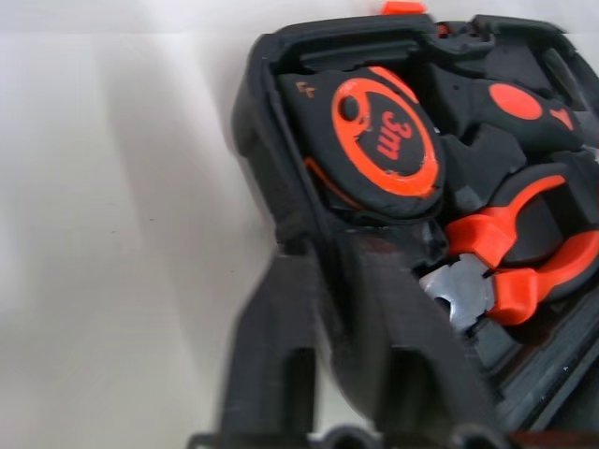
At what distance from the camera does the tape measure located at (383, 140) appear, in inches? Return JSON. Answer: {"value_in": 4.6}
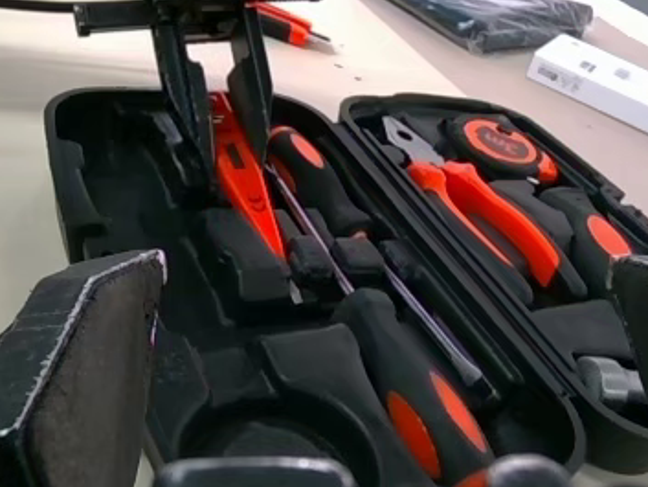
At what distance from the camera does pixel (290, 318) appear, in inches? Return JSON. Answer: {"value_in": 10.6}
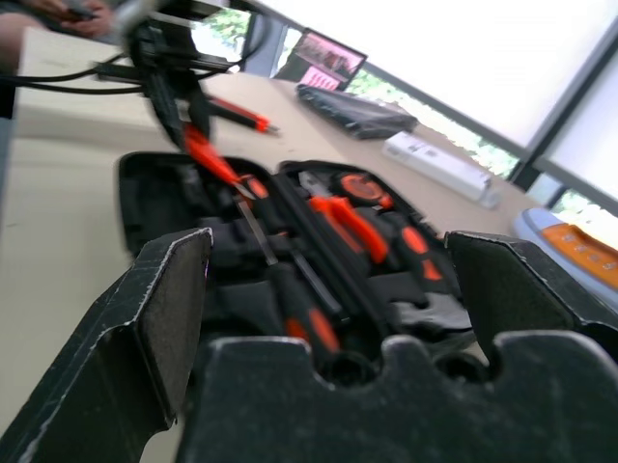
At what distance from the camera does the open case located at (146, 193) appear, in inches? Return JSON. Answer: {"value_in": 12.0}
